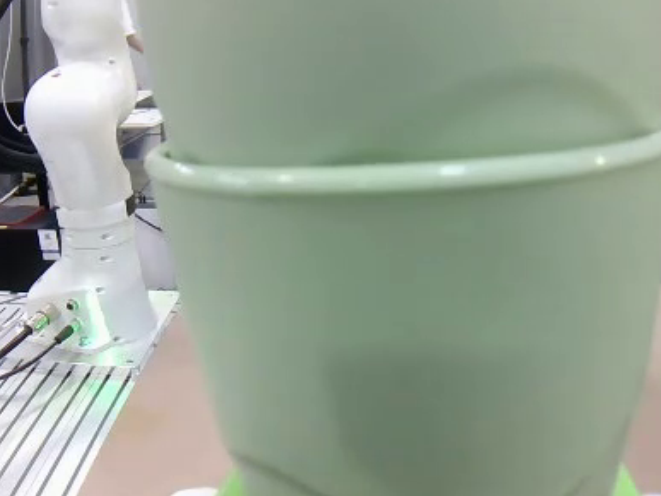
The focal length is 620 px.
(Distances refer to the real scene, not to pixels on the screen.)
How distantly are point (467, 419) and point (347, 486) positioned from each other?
0.020m

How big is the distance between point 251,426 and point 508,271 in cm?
4.2

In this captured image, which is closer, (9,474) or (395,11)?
(395,11)

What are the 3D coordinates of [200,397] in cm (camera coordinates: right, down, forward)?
(-11.6, 13.1, 52.4)

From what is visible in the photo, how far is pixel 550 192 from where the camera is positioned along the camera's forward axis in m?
0.060

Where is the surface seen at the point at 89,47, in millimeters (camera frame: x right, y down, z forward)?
(-317, -258, 728)

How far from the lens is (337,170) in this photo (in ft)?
0.206

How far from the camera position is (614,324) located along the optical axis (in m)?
0.070

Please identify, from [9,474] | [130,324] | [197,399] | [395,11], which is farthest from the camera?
[130,324]

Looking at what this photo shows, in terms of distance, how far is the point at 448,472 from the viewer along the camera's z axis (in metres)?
0.073

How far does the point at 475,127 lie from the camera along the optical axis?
6.0 cm

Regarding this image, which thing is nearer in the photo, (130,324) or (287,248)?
(287,248)

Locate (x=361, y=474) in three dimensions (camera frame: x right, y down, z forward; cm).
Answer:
(0.4, 2.9, 7.6)

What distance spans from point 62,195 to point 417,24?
81.3 centimetres

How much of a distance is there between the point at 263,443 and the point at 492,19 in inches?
2.42

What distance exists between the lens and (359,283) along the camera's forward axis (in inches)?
2.56

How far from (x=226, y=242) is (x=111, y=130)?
754 mm

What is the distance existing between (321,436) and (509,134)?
44mm

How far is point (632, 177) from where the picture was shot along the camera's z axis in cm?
6.2

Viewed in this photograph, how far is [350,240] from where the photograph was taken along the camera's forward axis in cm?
6.3

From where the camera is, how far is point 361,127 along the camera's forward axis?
62 millimetres

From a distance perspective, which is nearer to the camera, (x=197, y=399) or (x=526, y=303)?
(x=526, y=303)

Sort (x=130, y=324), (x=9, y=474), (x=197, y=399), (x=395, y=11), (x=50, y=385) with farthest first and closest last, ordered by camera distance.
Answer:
(x=130, y=324) → (x=50, y=385) → (x=9, y=474) → (x=197, y=399) → (x=395, y=11)
